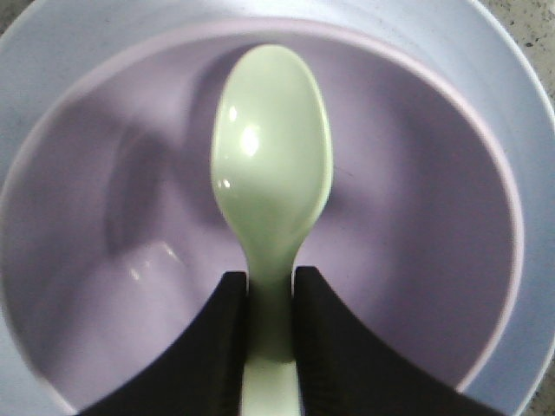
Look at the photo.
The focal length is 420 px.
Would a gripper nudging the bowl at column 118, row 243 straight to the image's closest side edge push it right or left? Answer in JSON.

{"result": "left"}

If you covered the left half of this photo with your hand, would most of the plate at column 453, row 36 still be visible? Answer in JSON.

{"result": "yes"}

